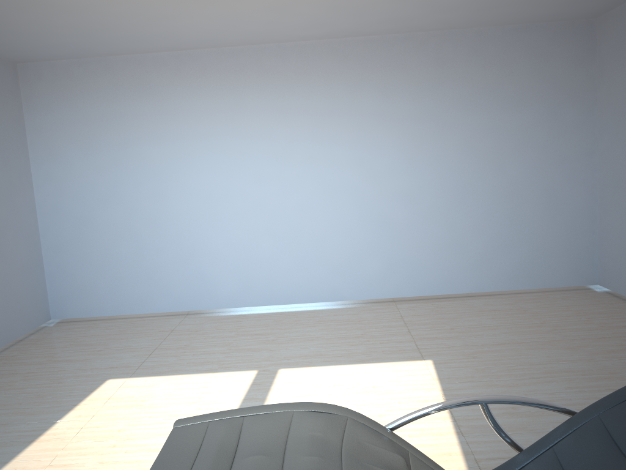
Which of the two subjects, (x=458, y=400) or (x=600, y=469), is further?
(x=458, y=400)

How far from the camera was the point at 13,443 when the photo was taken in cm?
340

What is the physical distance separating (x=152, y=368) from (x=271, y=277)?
1.95 meters

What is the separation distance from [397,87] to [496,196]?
163 centimetres

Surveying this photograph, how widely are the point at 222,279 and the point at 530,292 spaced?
3.51 metres

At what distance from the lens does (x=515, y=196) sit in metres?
6.02

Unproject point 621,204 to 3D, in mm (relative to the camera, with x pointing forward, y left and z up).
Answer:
(5535, -3149, 309)

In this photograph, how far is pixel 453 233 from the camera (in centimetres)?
609

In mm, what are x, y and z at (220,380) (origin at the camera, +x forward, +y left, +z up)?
(4196, 712, -1124)

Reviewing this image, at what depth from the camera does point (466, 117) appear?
5928mm

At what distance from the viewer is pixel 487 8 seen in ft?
16.7

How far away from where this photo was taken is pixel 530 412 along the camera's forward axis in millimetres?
3328

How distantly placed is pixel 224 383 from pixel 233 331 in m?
1.33

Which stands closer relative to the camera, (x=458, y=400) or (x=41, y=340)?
(x=458, y=400)

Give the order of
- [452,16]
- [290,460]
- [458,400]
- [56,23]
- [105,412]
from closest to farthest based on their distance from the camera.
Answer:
1. [290,460]
2. [458,400]
3. [105,412]
4. [56,23]
5. [452,16]

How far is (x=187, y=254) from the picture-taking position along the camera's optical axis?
6186 millimetres

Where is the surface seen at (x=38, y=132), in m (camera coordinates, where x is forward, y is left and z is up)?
(6.05, 3.06, 1.14)

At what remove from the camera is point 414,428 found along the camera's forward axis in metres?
3.23

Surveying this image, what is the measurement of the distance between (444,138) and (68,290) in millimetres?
4611

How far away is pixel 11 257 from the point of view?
5608 mm

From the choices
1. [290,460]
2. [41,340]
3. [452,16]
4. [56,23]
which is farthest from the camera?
[41,340]

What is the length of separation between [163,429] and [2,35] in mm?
3776

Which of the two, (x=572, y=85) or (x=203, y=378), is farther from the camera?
(x=572, y=85)
